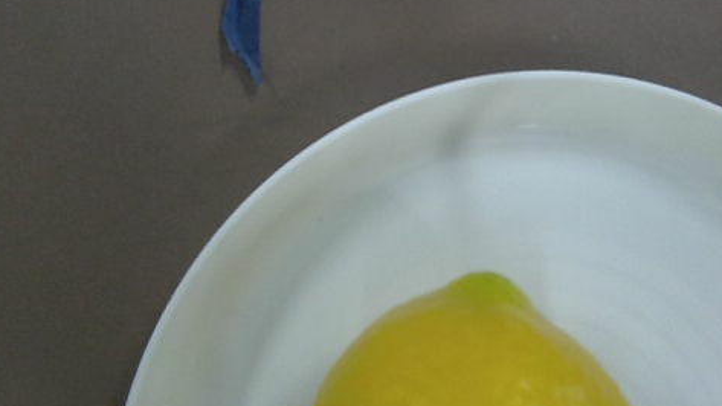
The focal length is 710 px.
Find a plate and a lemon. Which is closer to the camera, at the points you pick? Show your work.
Plate: at (696, 252), depth ≈ 16.7 cm
Lemon: at (463, 391), depth ≈ 11.0 cm
Depths: 11.0 < 16.7
Closer to the camera: lemon
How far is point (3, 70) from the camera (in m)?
0.17
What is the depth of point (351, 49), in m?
0.17
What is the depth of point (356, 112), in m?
0.17
